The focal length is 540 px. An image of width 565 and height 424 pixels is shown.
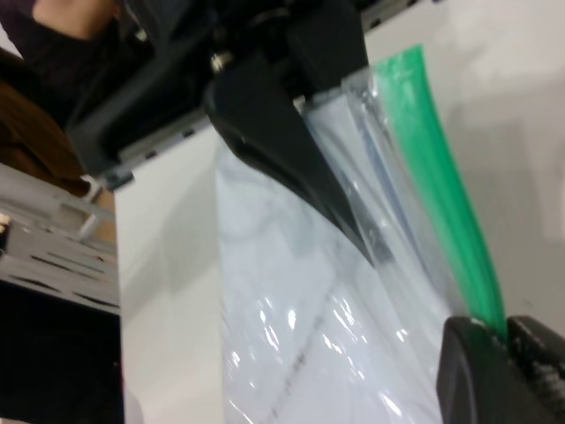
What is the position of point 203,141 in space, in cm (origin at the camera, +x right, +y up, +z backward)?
(-6.7, 6.8, -48.6)

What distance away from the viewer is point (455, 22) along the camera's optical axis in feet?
0.970

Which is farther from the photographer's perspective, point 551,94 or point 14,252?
point 14,252

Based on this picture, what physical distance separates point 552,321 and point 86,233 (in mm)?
734

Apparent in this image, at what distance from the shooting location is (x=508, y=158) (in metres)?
0.244

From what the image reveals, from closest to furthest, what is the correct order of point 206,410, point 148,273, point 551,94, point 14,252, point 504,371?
1. point 504,371
2. point 551,94
3. point 206,410
4. point 148,273
5. point 14,252

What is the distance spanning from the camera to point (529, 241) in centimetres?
22.3

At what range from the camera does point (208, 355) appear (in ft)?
1.208

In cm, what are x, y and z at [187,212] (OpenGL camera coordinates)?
(-7.8, 0.4, -46.4)

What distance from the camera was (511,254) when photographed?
0.227m

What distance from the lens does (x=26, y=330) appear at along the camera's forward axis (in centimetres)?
76.3

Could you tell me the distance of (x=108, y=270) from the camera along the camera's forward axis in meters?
0.809

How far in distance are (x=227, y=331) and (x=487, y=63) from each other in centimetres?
21.3

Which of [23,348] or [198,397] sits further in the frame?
[23,348]

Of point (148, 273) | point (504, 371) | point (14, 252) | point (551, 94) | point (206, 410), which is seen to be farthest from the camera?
point (14, 252)

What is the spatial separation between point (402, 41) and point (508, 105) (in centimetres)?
9.6

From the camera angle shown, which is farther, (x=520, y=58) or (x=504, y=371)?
(x=520, y=58)

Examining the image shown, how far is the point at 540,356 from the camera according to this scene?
100 mm

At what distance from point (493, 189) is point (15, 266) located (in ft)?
2.155

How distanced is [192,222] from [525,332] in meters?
0.366

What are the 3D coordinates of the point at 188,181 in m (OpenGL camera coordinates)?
(-0.080, 0.032, -0.483)

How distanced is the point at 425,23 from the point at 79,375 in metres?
0.727

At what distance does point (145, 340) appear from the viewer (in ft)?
1.457
